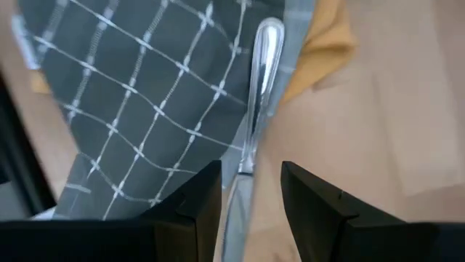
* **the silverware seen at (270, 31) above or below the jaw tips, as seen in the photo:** above
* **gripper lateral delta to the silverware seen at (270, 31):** right 1.5 cm
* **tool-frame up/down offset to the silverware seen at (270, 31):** up 6.2 cm
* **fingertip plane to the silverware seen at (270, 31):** 7.9 cm
